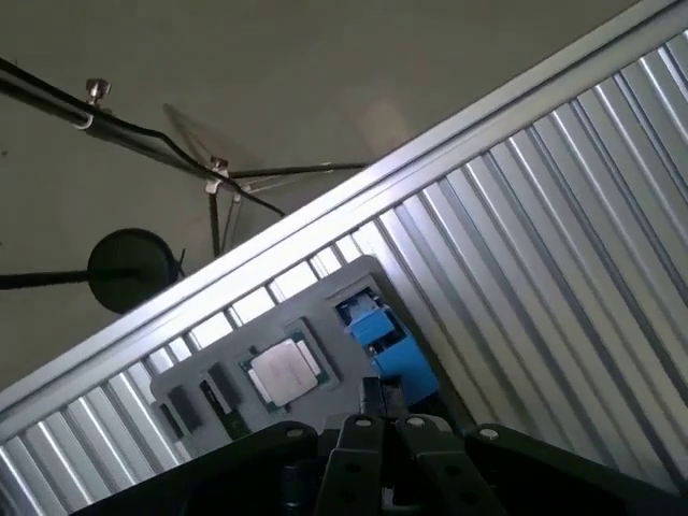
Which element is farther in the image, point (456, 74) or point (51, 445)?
point (456, 74)

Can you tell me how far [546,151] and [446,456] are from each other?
315 mm

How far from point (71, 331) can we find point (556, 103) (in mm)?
1239

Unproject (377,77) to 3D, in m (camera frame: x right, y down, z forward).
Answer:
(0.091, -0.496, 1.131)

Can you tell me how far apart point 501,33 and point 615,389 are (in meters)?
1.083

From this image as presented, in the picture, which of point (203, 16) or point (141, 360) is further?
point (203, 16)

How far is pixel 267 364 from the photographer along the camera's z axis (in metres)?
0.322

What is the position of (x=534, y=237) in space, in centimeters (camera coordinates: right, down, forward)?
(15.4, -2.2, 34.2)

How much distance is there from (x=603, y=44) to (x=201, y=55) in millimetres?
1081

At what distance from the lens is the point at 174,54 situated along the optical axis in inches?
45.28

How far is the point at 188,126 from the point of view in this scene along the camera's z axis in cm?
113.6

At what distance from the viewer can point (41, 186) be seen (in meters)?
1.137

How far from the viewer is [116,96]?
45.10 inches

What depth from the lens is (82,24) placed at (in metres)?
1.161

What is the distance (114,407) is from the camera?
34.1 cm

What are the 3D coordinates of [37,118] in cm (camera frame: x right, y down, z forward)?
(-83.4, -39.5, 114.5)

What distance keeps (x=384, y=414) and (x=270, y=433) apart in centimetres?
4.2

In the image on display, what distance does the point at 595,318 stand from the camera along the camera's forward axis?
1.115 ft

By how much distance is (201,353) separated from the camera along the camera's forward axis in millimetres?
336

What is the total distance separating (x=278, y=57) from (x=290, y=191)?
370 millimetres

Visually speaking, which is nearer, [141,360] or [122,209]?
[141,360]
